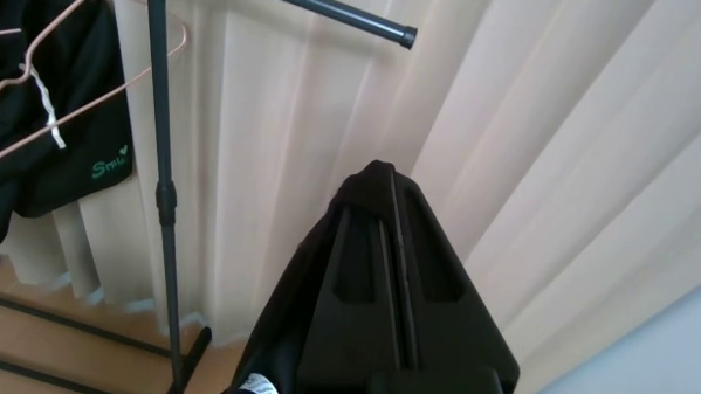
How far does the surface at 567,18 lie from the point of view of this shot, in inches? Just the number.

20.9

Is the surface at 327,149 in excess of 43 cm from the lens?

yes

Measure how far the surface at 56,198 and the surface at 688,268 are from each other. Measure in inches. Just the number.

49.5

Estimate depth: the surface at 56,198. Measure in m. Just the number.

0.791

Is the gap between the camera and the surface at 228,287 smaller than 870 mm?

no

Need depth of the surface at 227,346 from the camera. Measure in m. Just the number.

1.322

